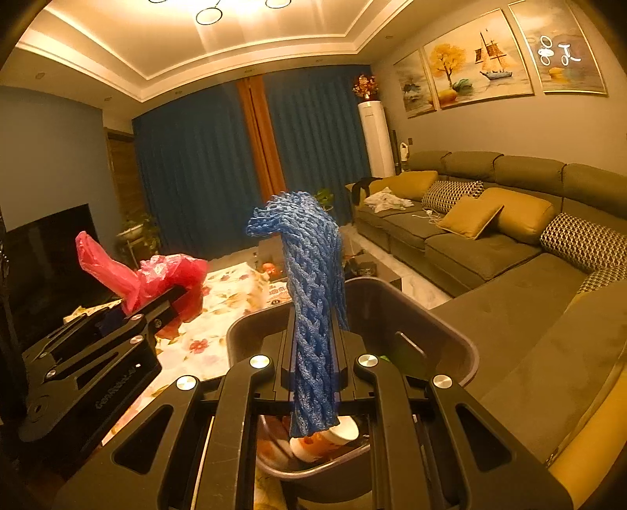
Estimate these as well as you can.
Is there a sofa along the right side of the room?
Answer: Yes, a long sofa runs along the right side.
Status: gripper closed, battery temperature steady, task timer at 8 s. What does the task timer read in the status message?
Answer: The task timer reads 8 s.
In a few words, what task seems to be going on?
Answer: Putting items into a bin
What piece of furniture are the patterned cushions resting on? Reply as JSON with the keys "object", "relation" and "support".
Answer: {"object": "patterned cushions", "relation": "on", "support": "sofa"}
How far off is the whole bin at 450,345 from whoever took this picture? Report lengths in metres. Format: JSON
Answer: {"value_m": 0.21}
